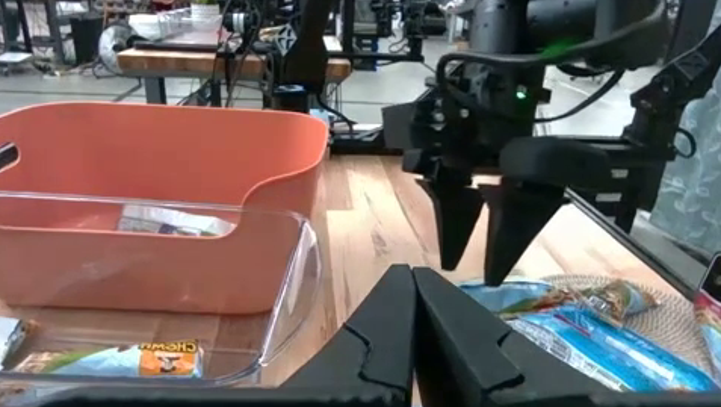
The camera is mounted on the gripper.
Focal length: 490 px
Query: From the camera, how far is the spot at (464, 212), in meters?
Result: Its depth is about 0.387 m.
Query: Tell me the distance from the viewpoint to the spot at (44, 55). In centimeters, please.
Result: It's about 403.5 cm away.
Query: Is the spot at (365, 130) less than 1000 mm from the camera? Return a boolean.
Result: true
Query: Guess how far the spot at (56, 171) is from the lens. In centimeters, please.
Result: Its depth is about 49.0 cm.
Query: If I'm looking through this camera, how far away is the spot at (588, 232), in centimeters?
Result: Close to 53.6 cm.
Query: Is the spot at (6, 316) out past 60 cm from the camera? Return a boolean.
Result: false
